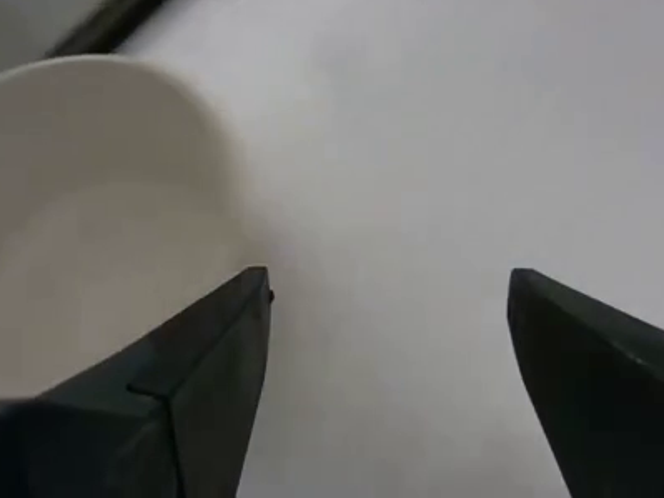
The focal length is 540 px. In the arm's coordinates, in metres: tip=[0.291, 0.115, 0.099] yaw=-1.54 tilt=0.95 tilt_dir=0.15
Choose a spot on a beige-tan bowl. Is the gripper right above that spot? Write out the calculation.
Beige-tan bowl: pixel (17, 232)
Where the gripper would land: (430, 414)
Offset right in the picture ≈ -0.188 m
Offset up in the picture ≈ 0.087 m
Picture right, in the arm's axes = (cos(yaw), sin(yaw)) = (cos(-1.54), sin(-1.54)) = (0.031, -1.000)
Picture up, in the arm's axes = (-sin(yaw), cos(yaw)) = (1.000, 0.031)
Move = offset right · picture right + offset up · picture up = -0.188 · (0.031, -1.000) + 0.087 · (1.000, 0.031) = (0.081, 0.191) m
Goal = tip + move = (0.291, 0.115) + (0.081, 0.191) = (0.372, 0.306) m
Length of the move = √(0.081² + 0.191²) = 0.207 m
Lined up (within 0.02 m)? 0.207 ≥ 0.02, so no
